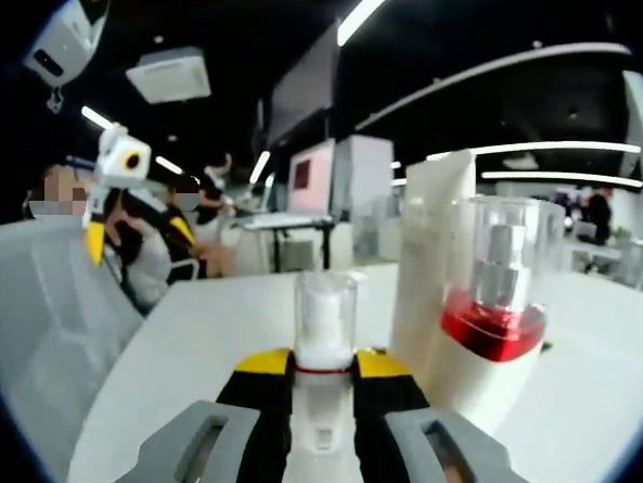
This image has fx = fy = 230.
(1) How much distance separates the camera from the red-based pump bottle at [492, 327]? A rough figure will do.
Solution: 2 inches
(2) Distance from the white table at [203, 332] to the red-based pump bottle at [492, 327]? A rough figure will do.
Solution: 13 inches
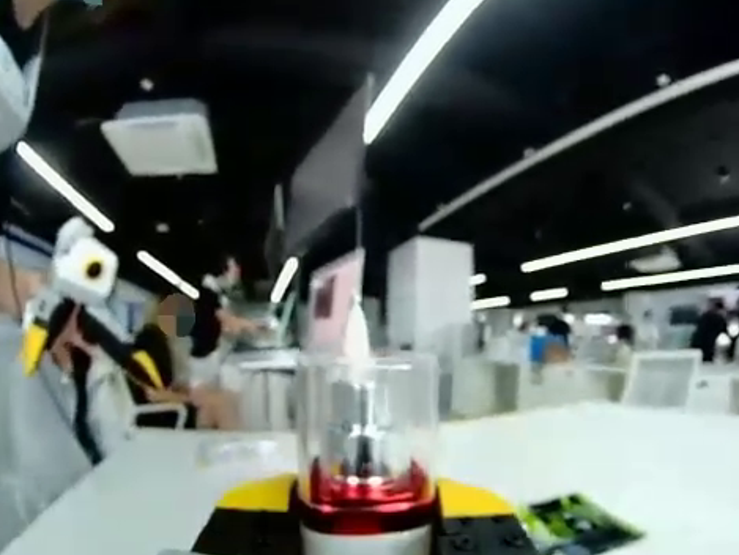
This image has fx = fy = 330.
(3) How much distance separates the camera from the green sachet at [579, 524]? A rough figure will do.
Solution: 8 inches
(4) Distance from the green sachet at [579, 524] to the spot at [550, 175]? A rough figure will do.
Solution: 150 inches
